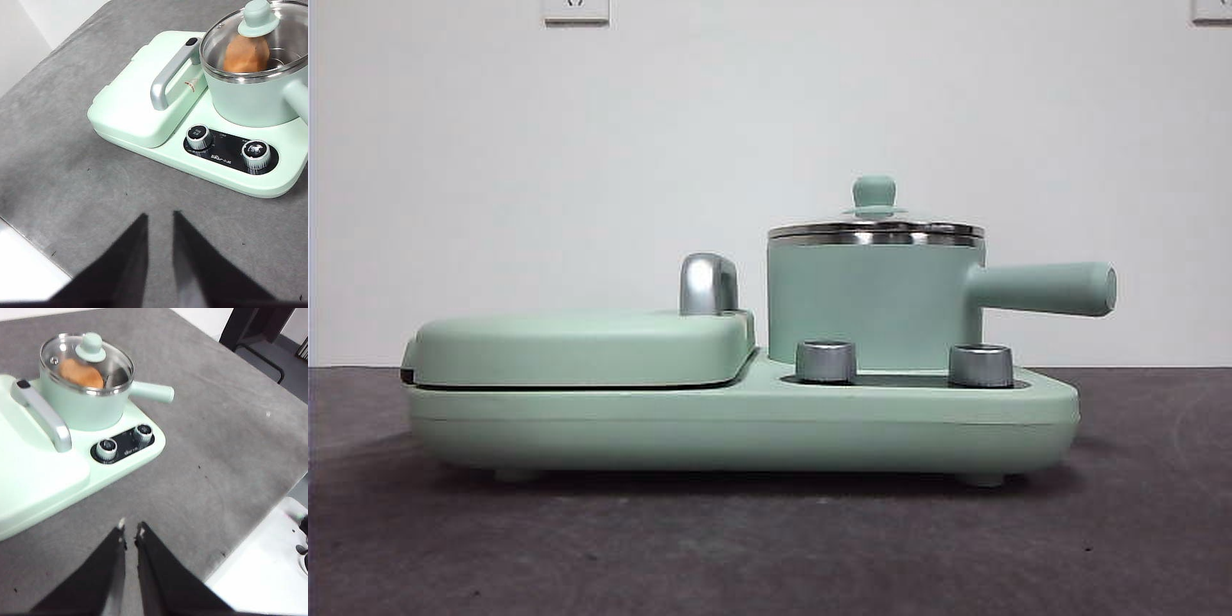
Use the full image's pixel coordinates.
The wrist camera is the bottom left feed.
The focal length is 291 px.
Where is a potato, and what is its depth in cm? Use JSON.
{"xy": [82, 374], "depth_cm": 47.2}
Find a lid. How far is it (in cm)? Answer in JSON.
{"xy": [115, 369], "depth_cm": 50.2}
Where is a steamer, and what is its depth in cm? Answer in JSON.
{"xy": [82, 407], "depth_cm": 46.1}
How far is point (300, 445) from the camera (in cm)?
73.9
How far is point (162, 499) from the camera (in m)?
0.526
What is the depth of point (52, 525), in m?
0.444
